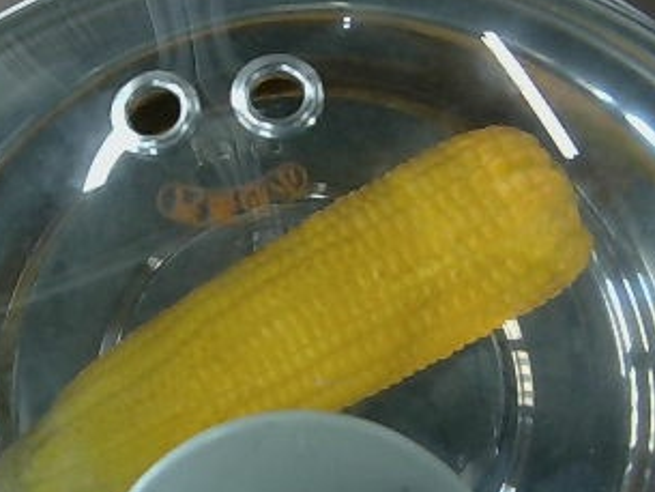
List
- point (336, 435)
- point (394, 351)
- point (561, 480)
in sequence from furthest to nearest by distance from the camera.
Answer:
point (561, 480) > point (394, 351) > point (336, 435)

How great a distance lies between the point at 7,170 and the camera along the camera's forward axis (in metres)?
0.235

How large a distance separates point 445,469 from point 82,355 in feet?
0.489

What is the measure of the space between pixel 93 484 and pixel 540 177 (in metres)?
0.143

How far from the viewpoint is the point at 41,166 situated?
243mm

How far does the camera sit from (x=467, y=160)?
0.263 metres

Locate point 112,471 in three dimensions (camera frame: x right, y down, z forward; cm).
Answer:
(-5.7, 6.0, 26.4)

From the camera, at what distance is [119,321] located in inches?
11.37

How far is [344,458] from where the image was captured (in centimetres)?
15.7

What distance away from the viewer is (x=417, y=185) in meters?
0.263

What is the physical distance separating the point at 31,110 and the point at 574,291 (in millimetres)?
159

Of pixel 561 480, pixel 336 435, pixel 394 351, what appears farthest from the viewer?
pixel 561 480

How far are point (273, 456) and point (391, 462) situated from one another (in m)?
0.018

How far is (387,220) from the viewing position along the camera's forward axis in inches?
10.29

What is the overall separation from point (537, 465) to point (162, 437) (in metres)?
0.112

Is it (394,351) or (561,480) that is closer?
(394,351)

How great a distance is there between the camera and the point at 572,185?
26.5 cm

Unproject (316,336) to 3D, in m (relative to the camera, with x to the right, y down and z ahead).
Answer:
(-0.003, 0.023, 0.258)

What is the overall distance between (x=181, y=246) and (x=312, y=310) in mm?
54

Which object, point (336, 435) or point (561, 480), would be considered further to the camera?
point (561, 480)

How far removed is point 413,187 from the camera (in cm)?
26.4

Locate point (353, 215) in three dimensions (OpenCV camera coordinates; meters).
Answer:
(0.007, -0.008, 0.266)

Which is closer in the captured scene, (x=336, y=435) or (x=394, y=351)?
(x=336, y=435)
